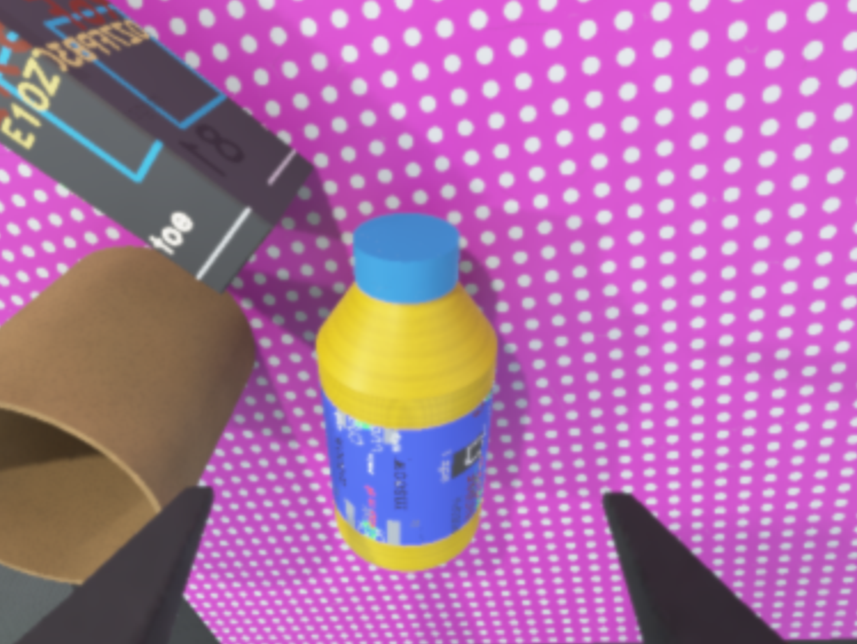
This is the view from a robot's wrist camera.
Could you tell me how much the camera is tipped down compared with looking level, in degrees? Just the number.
55
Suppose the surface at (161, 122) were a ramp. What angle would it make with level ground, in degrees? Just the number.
90
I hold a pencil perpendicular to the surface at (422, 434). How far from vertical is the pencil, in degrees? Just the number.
16
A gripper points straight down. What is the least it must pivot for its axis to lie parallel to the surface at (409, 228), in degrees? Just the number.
0
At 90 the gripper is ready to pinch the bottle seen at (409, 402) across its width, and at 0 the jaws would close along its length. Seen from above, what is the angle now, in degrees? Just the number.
89
